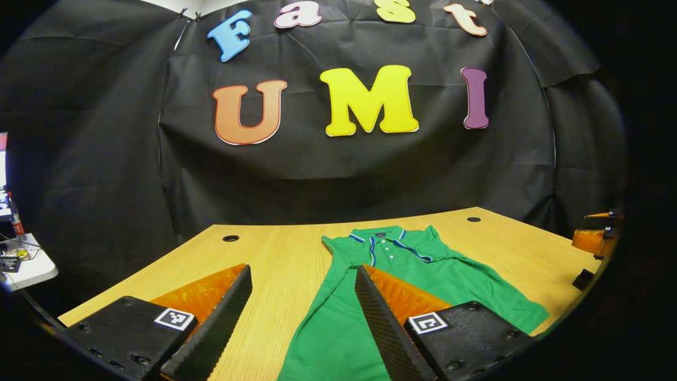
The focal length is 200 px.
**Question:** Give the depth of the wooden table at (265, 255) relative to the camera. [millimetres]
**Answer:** Roughly 453 millimetres from the viewpoint.

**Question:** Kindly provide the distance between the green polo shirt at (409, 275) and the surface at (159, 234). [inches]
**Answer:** It's about 38.1 inches.

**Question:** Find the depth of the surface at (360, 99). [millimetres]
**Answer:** Depth: 617 millimetres.

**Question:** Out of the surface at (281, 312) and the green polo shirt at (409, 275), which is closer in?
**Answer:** The surface at (281, 312) is closer.

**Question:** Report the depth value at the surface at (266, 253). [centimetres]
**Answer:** Close to 46.6 centimetres.

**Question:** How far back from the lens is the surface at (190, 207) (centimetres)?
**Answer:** The depth is 69.2 centimetres.

